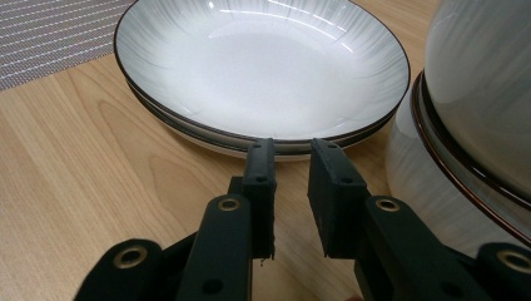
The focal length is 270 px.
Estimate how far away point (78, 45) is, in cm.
20.8
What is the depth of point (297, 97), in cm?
17.9
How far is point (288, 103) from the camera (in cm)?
17.4
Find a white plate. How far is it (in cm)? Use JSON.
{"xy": [281, 70], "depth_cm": 19.5}
